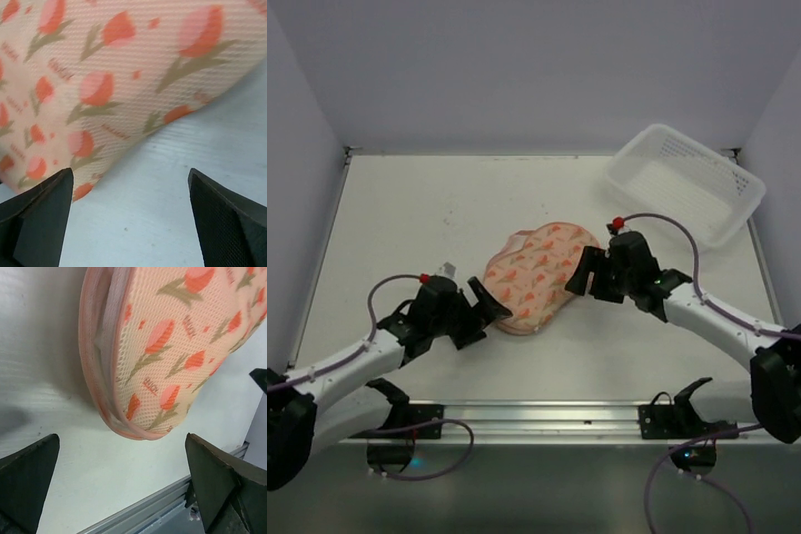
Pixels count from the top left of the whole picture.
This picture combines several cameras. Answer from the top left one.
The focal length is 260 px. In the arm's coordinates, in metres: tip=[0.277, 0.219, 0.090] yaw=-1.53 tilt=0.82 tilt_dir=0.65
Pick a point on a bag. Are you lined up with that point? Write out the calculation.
Bag: pixel (112, 58)
Going straight down, the gripper lands at: (179, 138)
Offset right in the image ≈ -0.030 m
Offset up in the image ≈ 0.061 m
Image right, in the arm's axes = (cos(yaw), sin(yaw)) = (cos(-1.53), sin(-1.53)) = (0.041, -0.999)
Image up, in the arm's axes = (-sin(yaw), cos(yaw)) = (0.999, 0.041)
Move = offset right × image right + offset up × image up = -0.030 × (0.041, -0.999) + 0.061 × (0.999, 0.041) = (0.060, 0.032) m
Goal = tip + move = (0.277, 0.219) + (0.060, 0.032) = (0.337, 0.251) m
Distance to move = √(0.060² + 0.032²) = 0.068 m
Lined up (within 0.02 m)? 0.068 ≥ 0.02, so no
